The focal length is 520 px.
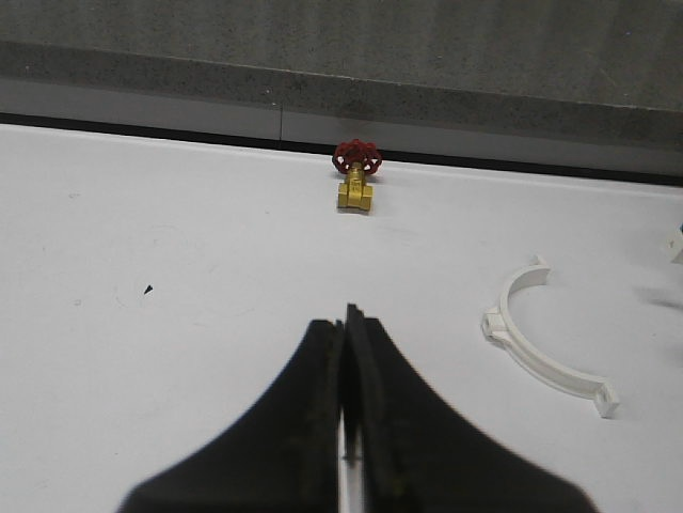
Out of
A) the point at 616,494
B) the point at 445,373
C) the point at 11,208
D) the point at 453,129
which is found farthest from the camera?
the point at 453,129

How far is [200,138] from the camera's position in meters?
0.599

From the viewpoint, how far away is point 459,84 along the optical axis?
55.5 centimetres

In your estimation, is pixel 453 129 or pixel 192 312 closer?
pixel 192 312

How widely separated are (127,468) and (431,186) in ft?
1.298

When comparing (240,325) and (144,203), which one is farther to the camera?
(144,203)

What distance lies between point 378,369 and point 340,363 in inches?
0.59

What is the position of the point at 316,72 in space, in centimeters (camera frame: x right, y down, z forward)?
(-2.7, -16.6, 54.4)

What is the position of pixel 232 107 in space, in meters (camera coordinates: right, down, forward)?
(-0.120, -0.136, 0.570)

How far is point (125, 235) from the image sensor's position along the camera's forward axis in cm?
46.8

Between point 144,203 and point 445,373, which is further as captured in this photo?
point 144,203

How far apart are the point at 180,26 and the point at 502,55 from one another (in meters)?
0.375

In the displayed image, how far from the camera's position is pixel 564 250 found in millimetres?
513

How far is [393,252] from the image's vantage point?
1.598 feet

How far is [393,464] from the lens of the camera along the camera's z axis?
0.212 feet

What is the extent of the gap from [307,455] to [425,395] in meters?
0.027

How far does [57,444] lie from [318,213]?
29.1 cm

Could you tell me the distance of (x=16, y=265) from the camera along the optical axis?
42.8 cm

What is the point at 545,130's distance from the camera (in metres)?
0.576

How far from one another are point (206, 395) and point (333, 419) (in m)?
0.304

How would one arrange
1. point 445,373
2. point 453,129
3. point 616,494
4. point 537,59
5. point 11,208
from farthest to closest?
1. point 537,59
2. point 453,129
3. point 11,208
4. point 445,373
5. point 616,494

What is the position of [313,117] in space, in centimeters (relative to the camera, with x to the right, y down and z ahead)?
(-3.2, -12.7, 57.6)

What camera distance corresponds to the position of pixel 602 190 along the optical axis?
0.601 m
